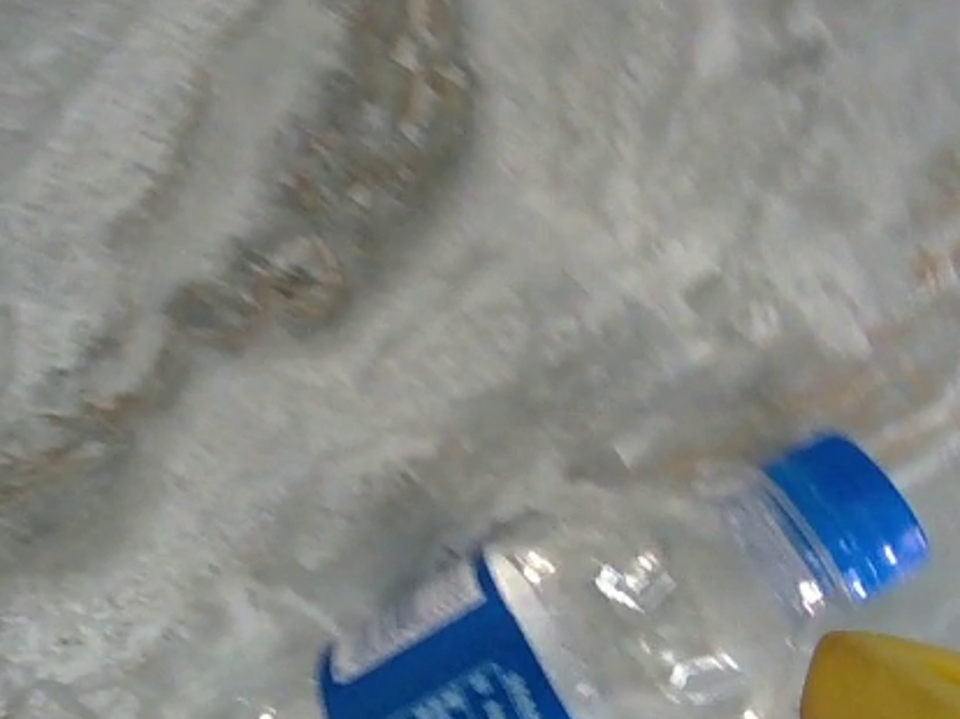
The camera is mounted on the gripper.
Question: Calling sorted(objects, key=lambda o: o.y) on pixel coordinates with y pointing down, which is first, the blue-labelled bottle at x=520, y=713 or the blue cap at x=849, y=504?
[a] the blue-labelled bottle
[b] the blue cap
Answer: [b]

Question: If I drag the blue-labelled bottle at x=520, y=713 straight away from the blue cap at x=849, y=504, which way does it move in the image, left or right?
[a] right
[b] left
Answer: [b]

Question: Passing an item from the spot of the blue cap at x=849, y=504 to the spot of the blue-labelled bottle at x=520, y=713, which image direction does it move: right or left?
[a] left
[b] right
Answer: [a]

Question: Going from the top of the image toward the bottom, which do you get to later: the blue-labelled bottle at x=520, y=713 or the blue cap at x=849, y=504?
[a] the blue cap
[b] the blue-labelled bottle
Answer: [b]

